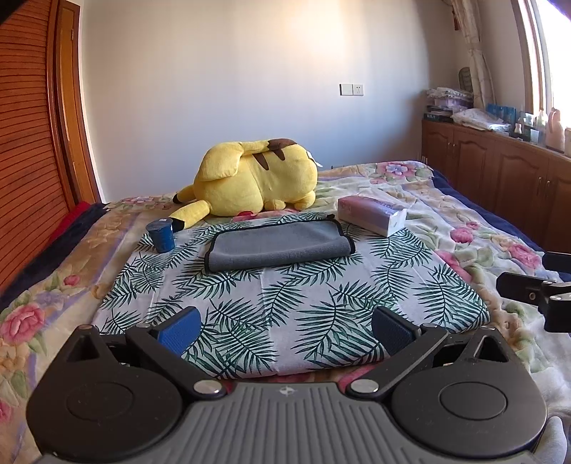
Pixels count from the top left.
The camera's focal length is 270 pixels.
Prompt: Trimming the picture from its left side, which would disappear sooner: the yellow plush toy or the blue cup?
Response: the blue cup

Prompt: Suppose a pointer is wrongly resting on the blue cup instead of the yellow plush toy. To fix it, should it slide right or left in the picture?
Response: right

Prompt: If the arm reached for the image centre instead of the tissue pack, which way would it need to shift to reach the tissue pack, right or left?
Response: right

